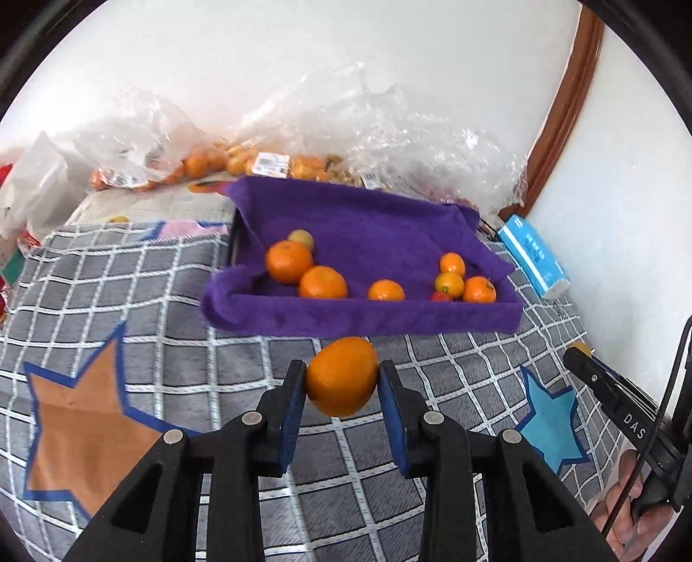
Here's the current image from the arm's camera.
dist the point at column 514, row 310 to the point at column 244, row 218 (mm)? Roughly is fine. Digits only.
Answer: 314
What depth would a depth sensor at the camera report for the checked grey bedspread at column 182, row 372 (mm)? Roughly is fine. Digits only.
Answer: 158
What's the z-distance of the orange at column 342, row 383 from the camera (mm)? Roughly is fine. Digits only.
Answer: 104
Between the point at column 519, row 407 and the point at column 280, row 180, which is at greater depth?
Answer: point at column 280, row 180
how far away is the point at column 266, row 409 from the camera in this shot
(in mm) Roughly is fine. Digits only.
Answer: 82
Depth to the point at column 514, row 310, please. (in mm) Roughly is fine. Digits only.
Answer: 267
